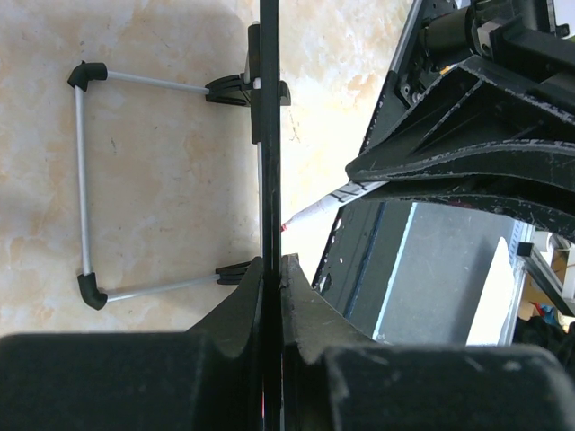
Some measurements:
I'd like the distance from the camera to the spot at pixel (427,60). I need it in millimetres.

509 millimetres.

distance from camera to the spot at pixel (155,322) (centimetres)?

28.4 centimetres.

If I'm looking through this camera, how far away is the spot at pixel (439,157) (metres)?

0.182 metres.

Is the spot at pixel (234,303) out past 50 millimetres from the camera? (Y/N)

Y.

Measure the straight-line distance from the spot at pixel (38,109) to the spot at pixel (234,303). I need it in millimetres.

210 millimetres.

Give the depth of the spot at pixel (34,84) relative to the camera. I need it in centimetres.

22.7 centimetres.

